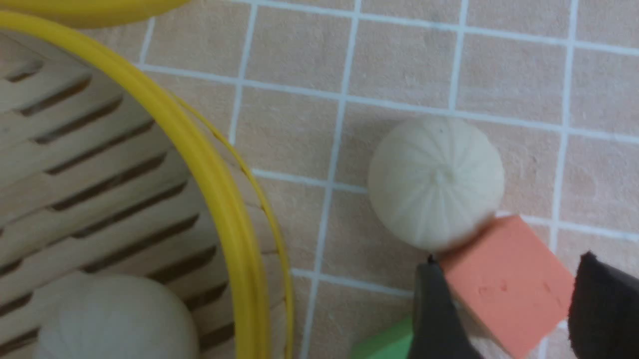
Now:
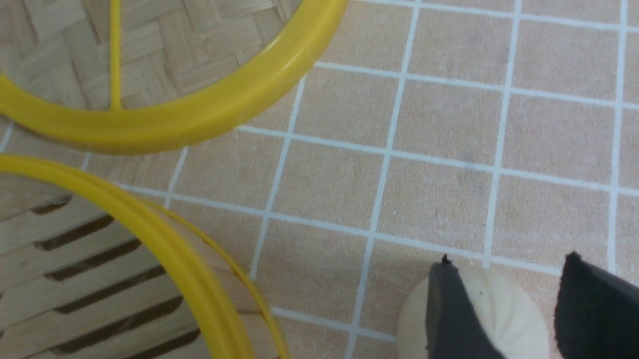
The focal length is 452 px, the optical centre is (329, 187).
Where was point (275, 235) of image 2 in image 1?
[250, 102]
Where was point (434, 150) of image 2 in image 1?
[402, 11]
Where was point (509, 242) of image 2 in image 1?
[471, 97]
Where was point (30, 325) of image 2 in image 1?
[21, 187]
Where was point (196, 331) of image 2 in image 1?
[183, 181]
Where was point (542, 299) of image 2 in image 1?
[502, 148]
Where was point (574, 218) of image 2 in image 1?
[532, 71]
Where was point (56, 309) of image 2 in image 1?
[45, 171]
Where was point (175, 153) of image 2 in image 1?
[143, 24]
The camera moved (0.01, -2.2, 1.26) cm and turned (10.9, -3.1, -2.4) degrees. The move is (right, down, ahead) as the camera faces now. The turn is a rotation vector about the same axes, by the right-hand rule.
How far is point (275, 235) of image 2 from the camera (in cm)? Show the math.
In image 1: (250, 102)
Lens distortion: small
Corrected for the turn = (250, 102) rotated by (-10.9, 3.1, 2.4) degrees = (278, 187)
Shift in y = 187 − 235 = -48 px
Pixels from centre = 187 − 187 = 0 px
Depth = (focal length × move down − pixels from centre × move ahead) / shift = (452 × (-2.2) − 0 × 1.26) / (-48) = (-994.4 − 0) / (-48) = -994.4 / (-48) = 20.7 cm
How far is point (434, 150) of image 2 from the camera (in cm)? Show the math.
In image 1: (402, 11)
Lens distortion: small
Corrected for the turn = (402, 11) rotated by (-10.9, 3.1, 2.4) degrees = (428, 106)
Shift in y = 106 − 150 = -44 px
Pixels from centre = 106 − 187 = -81 px
Depth = (focal length × move down − pixels from centre × move ahead) / shift = (452 × (-2.2) − (-81) × 1.26) / (-44) = (-994.4 − (-102.06)) / (-44) = -892.34 / (-44) = 20.3 cm
